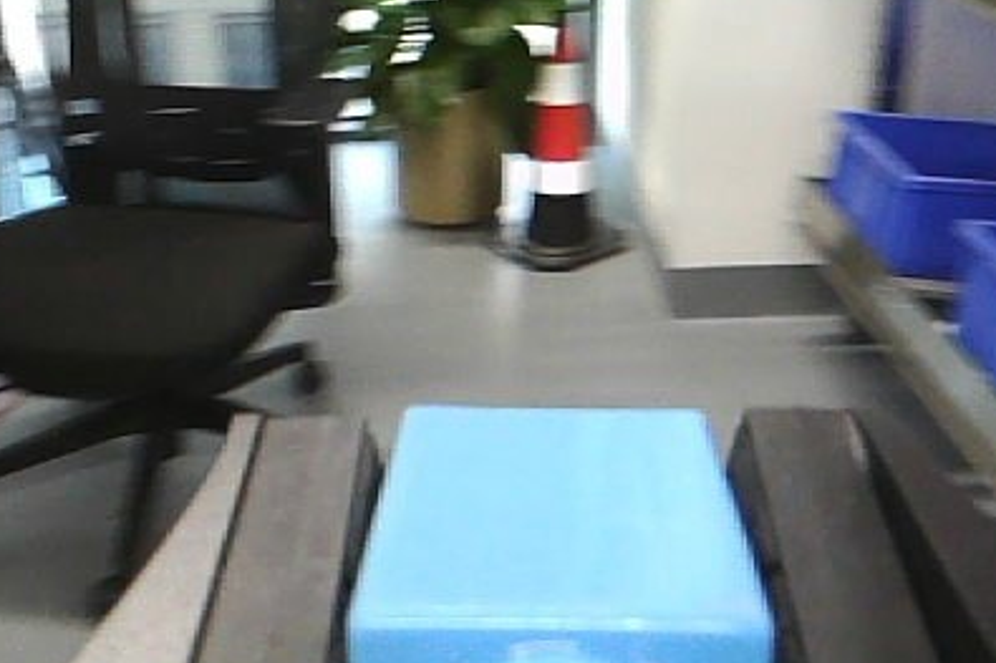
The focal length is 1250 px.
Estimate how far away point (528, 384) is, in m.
2.162
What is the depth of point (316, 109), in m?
1.615
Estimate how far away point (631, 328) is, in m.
2.357
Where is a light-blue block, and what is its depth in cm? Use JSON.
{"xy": [563, 623], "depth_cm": 8.6}
